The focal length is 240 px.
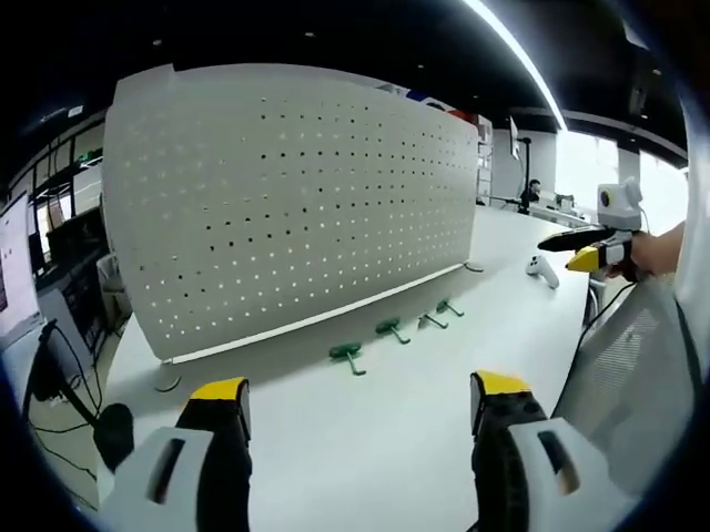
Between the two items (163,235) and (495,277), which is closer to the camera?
(163,235)

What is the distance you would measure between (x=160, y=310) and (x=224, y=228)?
14.5cm

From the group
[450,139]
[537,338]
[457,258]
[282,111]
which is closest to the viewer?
[282,111]

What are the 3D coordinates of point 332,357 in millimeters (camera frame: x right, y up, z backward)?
(-35, -115, -297)

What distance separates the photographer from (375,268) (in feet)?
1.35

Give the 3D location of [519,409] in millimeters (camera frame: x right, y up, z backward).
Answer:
(64, -55, -64)

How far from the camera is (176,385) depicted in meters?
0.22

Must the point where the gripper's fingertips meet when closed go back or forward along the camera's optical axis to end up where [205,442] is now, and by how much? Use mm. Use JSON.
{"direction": "back", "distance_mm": 77}

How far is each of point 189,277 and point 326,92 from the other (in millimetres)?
306

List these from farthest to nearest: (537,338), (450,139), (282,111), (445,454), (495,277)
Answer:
(495,277) > (450,139) > (537,338) > (282,111) > (445,454)

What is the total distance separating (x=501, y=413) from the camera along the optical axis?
0.07 meters

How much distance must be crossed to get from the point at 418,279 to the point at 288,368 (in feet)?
1.07

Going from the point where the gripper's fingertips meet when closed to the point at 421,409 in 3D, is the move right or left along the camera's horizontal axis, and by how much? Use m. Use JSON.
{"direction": "right", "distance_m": 0.071}

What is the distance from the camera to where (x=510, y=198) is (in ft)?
5.87

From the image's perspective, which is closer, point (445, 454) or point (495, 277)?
point (445, 454)

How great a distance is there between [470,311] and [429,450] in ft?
0.91

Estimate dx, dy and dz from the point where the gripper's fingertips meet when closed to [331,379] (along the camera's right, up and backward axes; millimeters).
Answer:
(-31, -82, -140)

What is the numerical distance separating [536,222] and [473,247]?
112.1 centimetres

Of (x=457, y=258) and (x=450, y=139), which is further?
(x=457, y=258)

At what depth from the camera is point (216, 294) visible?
0.27m

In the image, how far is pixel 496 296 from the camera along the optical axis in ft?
1.41

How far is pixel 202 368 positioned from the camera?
25.8 cm

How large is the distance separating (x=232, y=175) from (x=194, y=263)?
117mm

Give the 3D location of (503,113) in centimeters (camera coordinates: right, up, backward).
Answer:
(305.2, 332.2, -339.8)

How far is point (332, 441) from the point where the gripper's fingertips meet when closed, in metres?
0.13

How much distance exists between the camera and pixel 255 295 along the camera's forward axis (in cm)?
30.2

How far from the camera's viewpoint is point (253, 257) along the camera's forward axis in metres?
0.29
